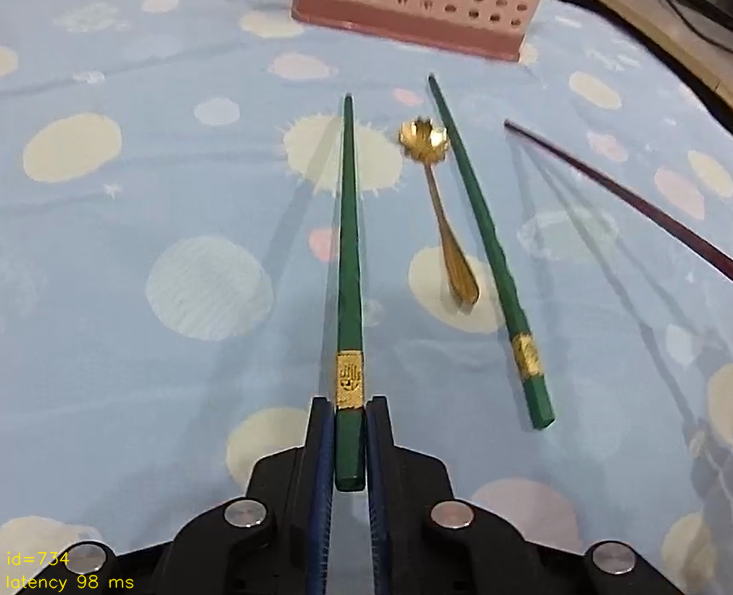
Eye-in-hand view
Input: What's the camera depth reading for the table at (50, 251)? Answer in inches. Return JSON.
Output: {"result_in": 7.3}
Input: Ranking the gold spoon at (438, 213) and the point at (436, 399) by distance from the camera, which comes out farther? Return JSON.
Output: {"result": "gold spoon at (438, 213)"}
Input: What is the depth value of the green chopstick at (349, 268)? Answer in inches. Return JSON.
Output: {"result_in": 7.9}
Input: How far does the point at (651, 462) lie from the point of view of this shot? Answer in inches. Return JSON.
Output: {"result_in": 7.4}
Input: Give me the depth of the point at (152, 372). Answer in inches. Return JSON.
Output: {"result_in": 6.6}
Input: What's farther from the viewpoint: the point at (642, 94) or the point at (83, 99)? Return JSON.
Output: {"result": "point at (642, 94)"}
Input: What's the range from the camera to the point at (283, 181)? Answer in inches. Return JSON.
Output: {"result_in": 9.3}
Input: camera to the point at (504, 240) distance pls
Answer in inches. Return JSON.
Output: {"result_in": 9.7}
